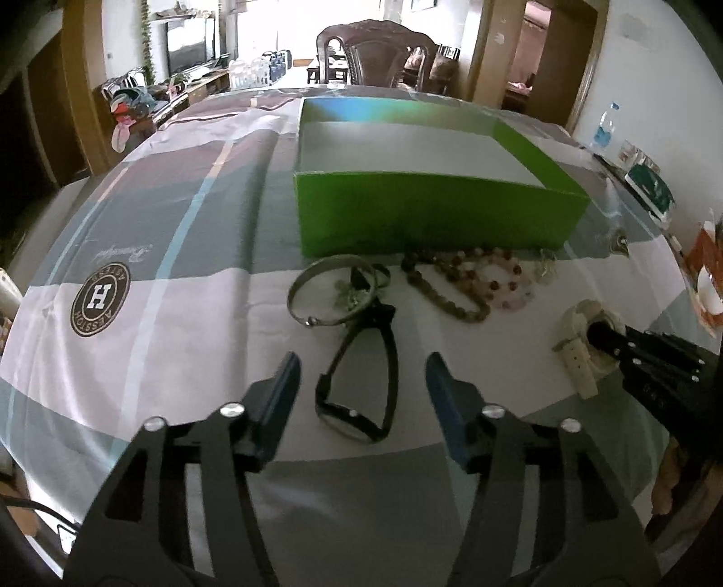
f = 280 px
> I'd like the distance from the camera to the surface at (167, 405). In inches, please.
5 in
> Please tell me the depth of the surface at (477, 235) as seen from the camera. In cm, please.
22 cm
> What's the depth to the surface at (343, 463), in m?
0.13 m
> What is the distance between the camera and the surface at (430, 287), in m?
0.20 m
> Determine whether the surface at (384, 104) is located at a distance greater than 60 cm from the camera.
no
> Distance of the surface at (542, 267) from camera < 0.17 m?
no
